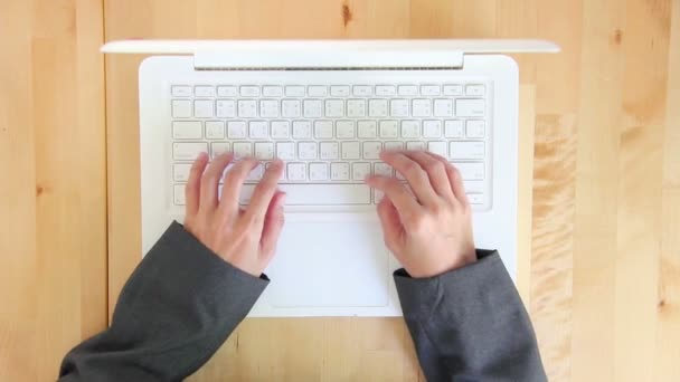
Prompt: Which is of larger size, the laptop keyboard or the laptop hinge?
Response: laptop keyboard

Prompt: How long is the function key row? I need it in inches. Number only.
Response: 10.7

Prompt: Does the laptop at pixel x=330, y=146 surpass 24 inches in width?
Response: No.

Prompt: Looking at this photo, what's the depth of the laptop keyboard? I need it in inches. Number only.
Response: 31.0

